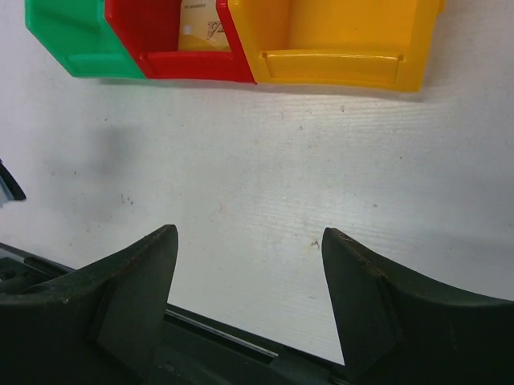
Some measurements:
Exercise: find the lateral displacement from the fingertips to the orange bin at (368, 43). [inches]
right: 3.5 in
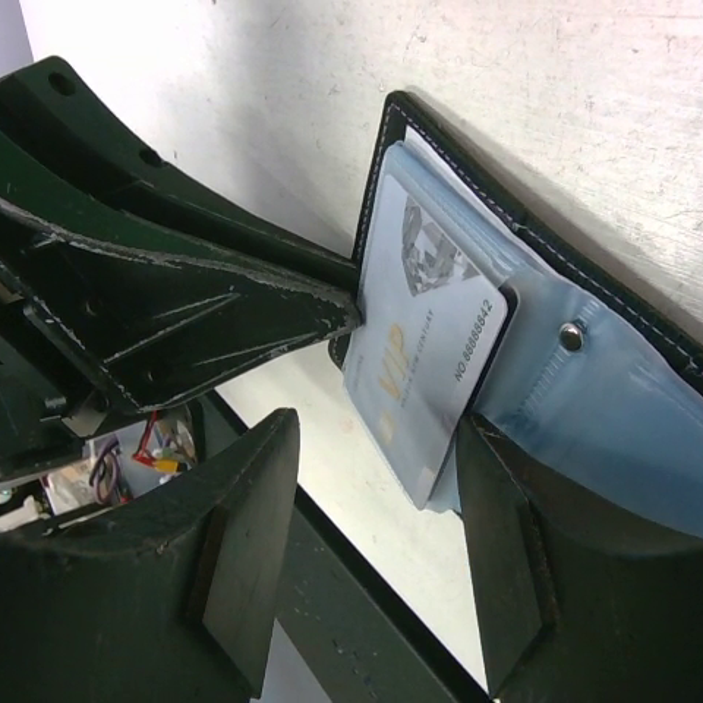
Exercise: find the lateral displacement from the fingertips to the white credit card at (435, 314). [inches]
right: 0.6 in
